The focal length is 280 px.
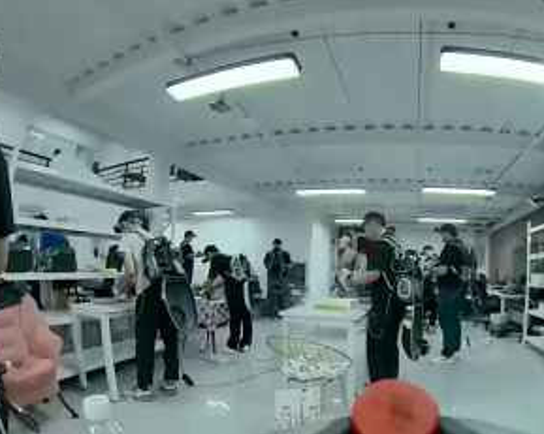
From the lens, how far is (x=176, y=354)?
2.468 m

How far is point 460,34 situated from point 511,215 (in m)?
3.553

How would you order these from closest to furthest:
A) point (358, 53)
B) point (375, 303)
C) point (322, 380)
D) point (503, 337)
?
1. point (322, 380)
2. point (375, 303)
3. point (358, 53)
4. point (503, 337)

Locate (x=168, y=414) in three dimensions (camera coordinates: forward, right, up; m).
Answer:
(1.933, -0.897, -1.398)

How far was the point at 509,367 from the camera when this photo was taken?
81.61 inches

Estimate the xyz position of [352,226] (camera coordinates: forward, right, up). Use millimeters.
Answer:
(4885, 1378, -138)

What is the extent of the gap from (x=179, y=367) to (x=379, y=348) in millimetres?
2008

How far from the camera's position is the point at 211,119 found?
3.777m

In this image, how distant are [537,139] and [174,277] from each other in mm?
4012

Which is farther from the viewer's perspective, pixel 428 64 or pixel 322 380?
pixel 428 64

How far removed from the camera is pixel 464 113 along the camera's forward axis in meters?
2.585

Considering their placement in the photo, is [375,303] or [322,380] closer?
[322,380]

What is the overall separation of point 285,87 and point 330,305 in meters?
2.176

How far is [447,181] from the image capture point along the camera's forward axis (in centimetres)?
408.5

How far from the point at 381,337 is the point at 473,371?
59.13 inches

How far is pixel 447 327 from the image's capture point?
2618 millimetres

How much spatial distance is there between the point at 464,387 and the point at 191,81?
356.2 cm

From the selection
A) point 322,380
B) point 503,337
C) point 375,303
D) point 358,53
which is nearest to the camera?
point 322,380

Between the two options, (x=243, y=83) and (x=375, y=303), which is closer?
(x=375, y=303)

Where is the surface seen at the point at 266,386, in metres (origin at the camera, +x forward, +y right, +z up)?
(2.434, -0.148, -1.539)

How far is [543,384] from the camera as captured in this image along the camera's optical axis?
1494mm

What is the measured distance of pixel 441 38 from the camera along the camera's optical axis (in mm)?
1801

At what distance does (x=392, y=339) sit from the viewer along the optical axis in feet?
6.140
